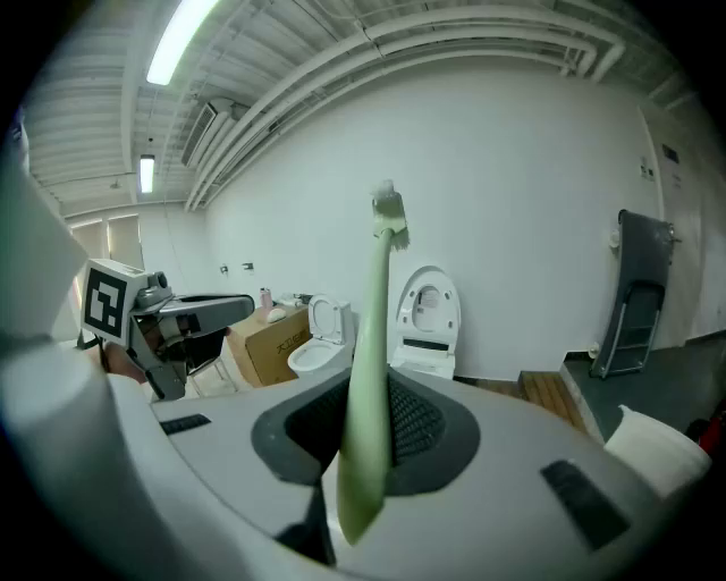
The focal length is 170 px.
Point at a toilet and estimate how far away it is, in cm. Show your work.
Pixel: (429, 311)
Edges: (395, 316), (460, 324)
Span in pixels = √((460 − 395)² + (324 − 316)²) = 65 px
True span ≈ 42.0 cm
Depth = focal length × true span ÷ span in pixels = 170 × 42.0 ÷ 65 = 109.8 cm
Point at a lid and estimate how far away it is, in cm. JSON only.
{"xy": [323, 309], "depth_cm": 142.9}
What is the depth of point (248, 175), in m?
1.983
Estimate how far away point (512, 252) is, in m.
0.890
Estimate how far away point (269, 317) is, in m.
1.305
